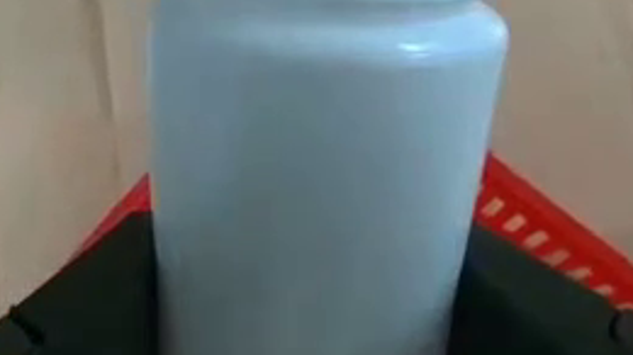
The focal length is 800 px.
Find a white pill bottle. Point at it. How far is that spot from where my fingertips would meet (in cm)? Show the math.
Where the fingertips would meet: at (311, 254), depth ≈ 10.9 cm
White pill bottle: at (327, 35), depth ≈ 7.2 cm
Forward = object depth - fingertip depth = 7.2 - 10.9 = -3.7 cm
Right of the fingertips ≈ -0.2 cm
Down from the fingertips ≈ -2.6 cm
Total distance = sqrt(forward^2 + right^2 + down^2) = sqrt((-3.7)^2 + (-0.2)^2 + (-2.6)^2) = 4.5 cm
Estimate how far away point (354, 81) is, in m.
0.073
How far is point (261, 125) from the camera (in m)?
0.076
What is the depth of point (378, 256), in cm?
7.9
